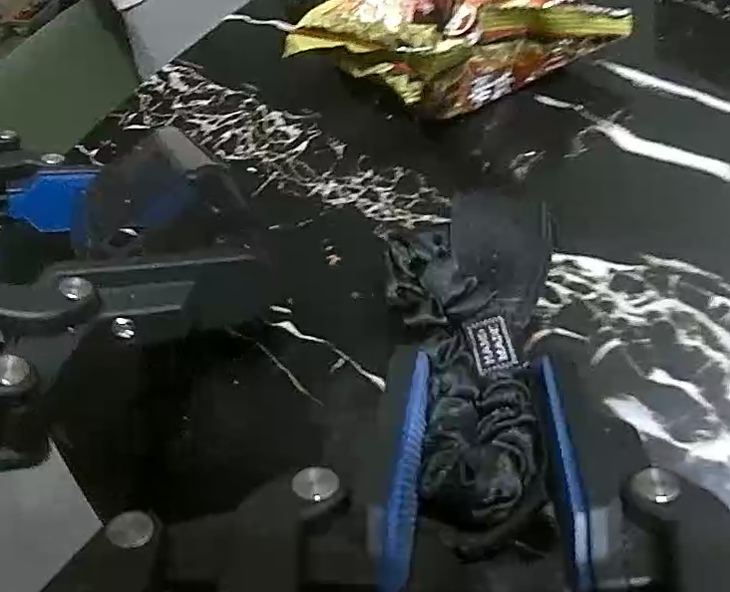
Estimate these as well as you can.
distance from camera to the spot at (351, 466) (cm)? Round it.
It's 9 centimeters away.
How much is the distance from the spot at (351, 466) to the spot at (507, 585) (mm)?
Around 58 millimeters, point to point.
